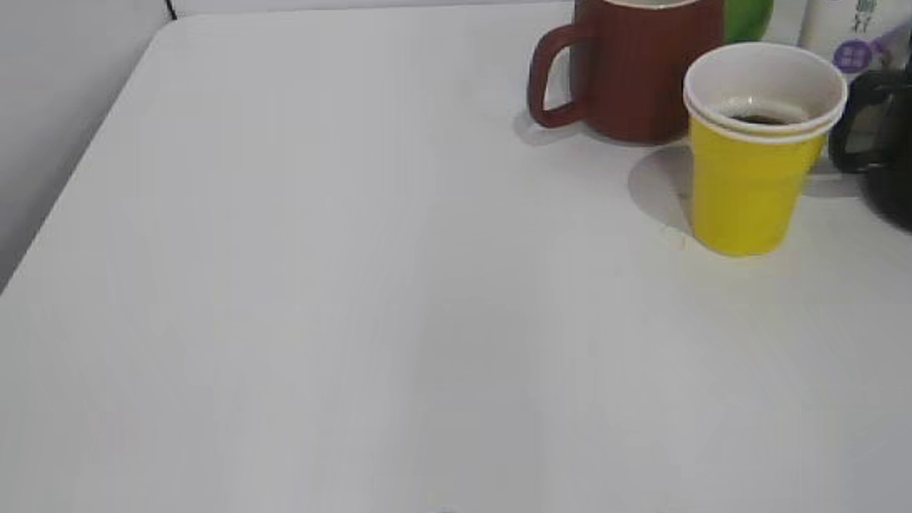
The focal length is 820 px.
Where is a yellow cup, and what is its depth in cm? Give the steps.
Location: (752, 171)
Endpoints: (765, 52), (765, 253)
Apparent size = 253 - 52 = 201 px
Real size: about 9.5 cm
Depth = focal length * real size / apparent size = 820 * 9.5 / 201 = 38.8 cm
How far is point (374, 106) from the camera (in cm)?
52.7
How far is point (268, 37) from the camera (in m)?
0.591
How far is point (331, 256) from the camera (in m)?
0.431
